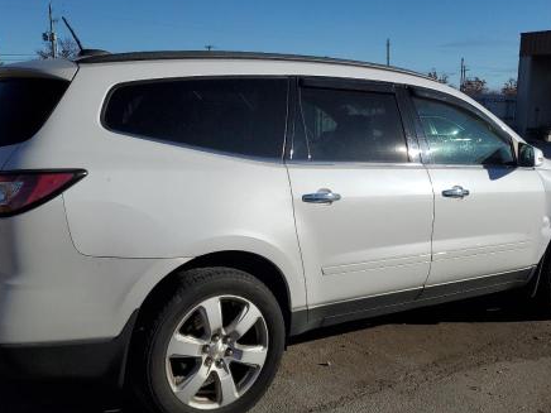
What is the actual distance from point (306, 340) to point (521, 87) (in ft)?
125

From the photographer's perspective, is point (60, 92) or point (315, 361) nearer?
point (60, 92)

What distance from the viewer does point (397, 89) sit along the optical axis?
3952 mm

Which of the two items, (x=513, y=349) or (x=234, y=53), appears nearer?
(x=234, y=53)

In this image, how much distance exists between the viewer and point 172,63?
3.15 m

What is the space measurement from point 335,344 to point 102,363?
193 cm

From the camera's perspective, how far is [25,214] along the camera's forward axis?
260 cm

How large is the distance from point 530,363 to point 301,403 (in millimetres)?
1627

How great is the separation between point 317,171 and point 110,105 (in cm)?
112

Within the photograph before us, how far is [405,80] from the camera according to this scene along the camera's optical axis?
403cm

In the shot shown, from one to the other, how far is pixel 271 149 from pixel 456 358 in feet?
6.34

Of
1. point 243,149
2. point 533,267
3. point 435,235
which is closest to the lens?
point 243,149

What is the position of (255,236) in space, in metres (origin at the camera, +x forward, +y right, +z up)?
(3.10, -0.09, -0.15)

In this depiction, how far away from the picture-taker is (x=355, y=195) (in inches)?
138

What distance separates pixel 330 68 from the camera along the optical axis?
3.73 meters

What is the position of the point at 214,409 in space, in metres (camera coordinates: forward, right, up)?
(3.11, -0.30, -1.00)

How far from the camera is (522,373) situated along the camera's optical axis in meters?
3.91

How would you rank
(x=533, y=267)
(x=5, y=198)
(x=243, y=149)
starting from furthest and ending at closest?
(x=533, y=267)
(x=243, y=149)
(x=5, y=198)

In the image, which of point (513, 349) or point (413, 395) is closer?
point (413, 395)

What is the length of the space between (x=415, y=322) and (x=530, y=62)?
37.2m

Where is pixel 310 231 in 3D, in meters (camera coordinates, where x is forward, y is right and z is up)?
(3.34, 0.18, -0.13)

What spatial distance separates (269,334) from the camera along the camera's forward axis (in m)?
3.23

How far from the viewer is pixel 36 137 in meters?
2.76
